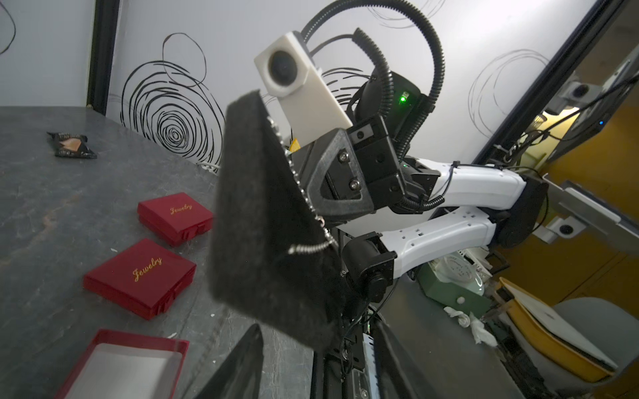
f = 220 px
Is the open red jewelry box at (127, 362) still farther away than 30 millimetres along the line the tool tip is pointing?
yes
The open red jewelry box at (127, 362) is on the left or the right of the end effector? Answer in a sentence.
From the hand's current position, the open red jewelry box at (127, 362) is to the left.
